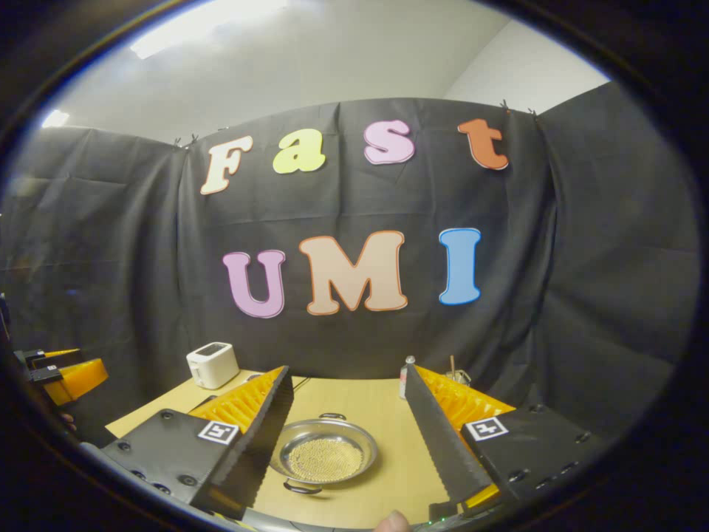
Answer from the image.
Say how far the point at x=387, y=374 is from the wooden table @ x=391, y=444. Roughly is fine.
407 mm

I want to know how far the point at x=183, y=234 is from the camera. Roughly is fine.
912 mm

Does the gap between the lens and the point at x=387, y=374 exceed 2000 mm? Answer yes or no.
No

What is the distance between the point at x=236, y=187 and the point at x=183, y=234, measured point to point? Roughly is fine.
379 mm

